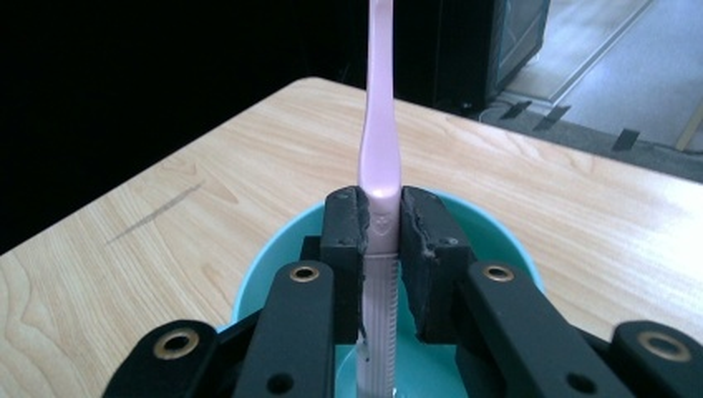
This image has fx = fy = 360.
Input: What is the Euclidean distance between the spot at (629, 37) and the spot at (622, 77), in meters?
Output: 0.423 m
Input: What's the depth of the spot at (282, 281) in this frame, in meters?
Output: 0.068 m
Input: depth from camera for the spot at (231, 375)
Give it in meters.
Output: 0.062 m
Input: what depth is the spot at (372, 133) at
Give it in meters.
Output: 0.089 m
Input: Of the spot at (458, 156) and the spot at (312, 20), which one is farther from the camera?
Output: the spot at (312, 20)
